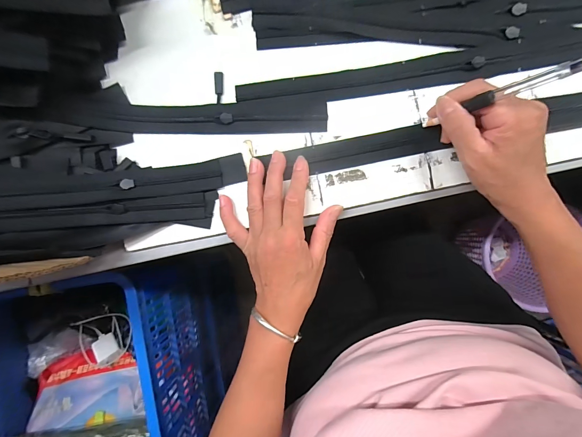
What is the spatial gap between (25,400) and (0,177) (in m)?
0.637

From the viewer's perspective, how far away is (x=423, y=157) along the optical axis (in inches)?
12.35

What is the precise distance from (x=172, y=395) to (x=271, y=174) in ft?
1.632

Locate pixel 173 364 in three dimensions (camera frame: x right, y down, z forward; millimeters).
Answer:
(-225, 280, 578)

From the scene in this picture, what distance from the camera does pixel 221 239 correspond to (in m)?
0.332

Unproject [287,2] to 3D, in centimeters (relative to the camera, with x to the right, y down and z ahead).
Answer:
(-0.4, -22.8, 31.8)

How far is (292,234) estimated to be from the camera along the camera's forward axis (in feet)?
0.957

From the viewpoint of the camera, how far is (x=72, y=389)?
64.3 centimetres

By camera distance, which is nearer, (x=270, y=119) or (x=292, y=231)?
(x=292, y=231)

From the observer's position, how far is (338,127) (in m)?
0.319

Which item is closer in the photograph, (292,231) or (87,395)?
(292,231)

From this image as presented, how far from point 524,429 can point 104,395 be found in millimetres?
735

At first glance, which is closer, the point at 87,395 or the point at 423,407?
the point at 423,407

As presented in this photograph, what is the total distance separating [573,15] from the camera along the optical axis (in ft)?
0.975

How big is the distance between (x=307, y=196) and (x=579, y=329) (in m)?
0.289

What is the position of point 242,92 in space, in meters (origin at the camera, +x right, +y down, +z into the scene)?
(-0.052, -0.137, 0.326)

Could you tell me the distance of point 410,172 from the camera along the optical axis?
0.314 meters

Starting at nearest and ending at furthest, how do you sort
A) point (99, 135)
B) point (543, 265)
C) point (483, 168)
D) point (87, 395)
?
1. point (483, 168)
2. point (543, 265)
3. point (99, 135)
4. point (87, 395)

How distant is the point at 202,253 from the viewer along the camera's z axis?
0.755 metres

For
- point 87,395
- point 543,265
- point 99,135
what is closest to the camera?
point 543,265

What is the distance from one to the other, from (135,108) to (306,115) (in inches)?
7.43

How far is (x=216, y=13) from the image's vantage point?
0.328 meters

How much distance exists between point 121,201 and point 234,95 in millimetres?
162
